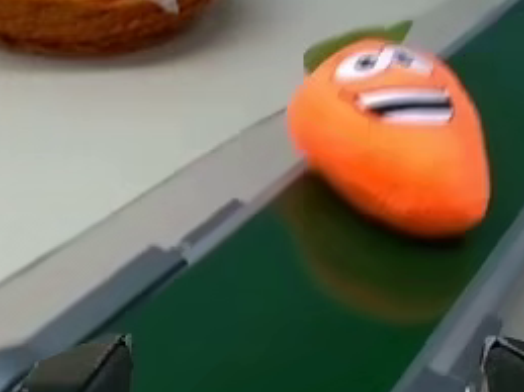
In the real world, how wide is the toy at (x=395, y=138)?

approx. 0.06m

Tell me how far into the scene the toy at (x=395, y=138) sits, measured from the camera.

approx. 0.26m

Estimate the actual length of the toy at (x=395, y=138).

approx. 0.08m

